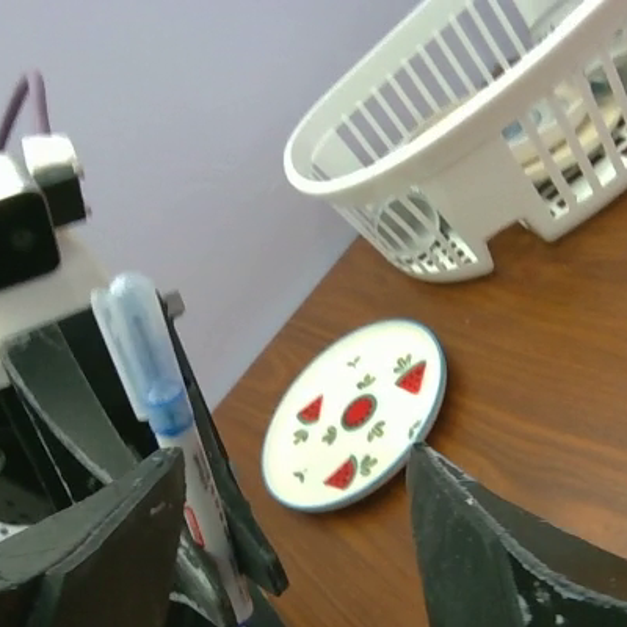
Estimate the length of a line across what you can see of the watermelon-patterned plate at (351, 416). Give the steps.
True span ≈ 20.3 cm
Opposite edges: (286, 506), (421, 325)
Span in the image = √((421 - 286)² + (506 - 325)²) = 226 px
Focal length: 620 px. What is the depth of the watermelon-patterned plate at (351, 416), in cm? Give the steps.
Depth = focal length × true span / span in the image = 620 × 20.3 / 226 = 55.7 cm
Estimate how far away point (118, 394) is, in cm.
23.5
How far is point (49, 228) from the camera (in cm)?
22.4
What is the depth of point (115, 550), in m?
0.096
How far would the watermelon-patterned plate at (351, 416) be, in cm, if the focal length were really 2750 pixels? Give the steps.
Depth = focal length × true span / span in the image = 2750 × 20.3 / 226 = 247.0 cm
